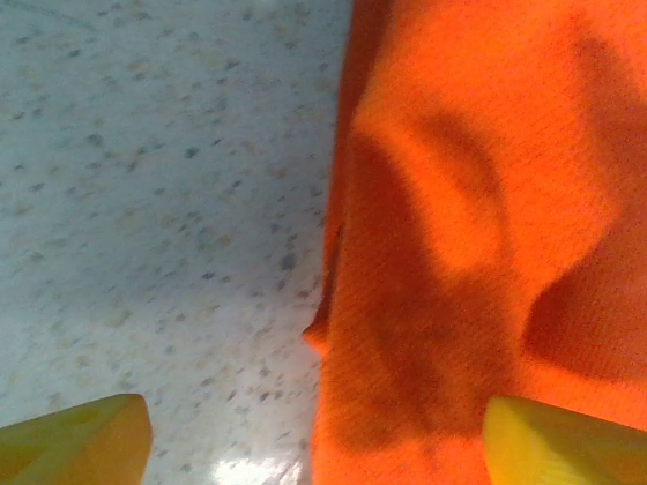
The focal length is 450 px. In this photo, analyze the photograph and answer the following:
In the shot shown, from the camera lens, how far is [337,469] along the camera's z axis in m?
0.113

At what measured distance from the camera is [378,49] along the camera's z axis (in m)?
0.112

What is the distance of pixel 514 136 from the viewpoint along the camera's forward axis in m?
0.113

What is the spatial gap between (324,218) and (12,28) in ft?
0.309

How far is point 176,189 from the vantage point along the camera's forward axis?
11.9cm

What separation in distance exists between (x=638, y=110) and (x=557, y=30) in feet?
0.093

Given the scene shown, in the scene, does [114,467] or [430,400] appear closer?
[114,467]

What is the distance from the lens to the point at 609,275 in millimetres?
114

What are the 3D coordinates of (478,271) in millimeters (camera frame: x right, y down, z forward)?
(39, 7, 115)

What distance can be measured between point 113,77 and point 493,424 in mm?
122

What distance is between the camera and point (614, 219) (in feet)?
0.373

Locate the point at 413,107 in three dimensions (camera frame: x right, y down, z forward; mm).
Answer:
(22, -32, 110)

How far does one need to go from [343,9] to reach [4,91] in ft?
0.298

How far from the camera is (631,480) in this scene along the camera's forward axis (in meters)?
0.069

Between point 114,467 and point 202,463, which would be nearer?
point 114,467

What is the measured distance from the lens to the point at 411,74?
0.361ft

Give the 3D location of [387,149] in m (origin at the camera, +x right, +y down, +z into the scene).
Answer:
(0.015, -0.022, 0.110)

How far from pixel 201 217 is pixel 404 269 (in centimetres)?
5.5

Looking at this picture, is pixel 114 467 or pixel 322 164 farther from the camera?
pixel 322 164

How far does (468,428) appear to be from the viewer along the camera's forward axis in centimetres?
11.6

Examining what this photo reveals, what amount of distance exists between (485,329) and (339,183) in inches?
2.10
